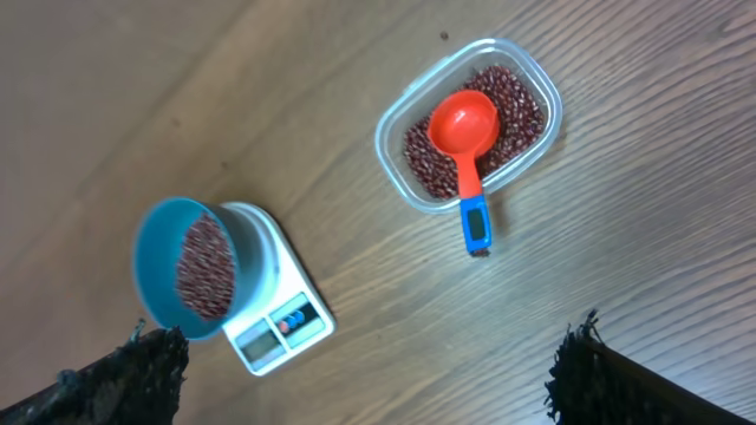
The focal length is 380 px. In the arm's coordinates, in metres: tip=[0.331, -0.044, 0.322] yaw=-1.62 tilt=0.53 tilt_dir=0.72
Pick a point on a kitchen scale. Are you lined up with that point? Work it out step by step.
Kitchen scale: at (279, 325)
Where the gripper would land: (486, 239)
Gap right in the picture ≈ -0.262 m
Gap up in the picture ≈ -0.135 m
Picture right, in the arm's axes = (cos(yaw), sin(yaw)) = (cos(-1.62), sin(-1.62)) = (-0.049, -0.999)
Picture up, in the arm's axes = (-sin(yaw), cos(yaw)) = (0.999, -0.049)
Move = gap right × picture right + gap up × picture up = -0.262 × (-0.049, -0.999) + (-0.135) × (0.999, -0.049) = (-0.122, 0.268) m
New position = tip + move = (0.331, -0.044) + (-0.122, 0.268) = (0.209, 0.224) m
Length of the move = √((-0.122)² + 0.268²) = 0.294 m
Lined up (within 0.02 m)? 0.294 ≥ 0.02, so no
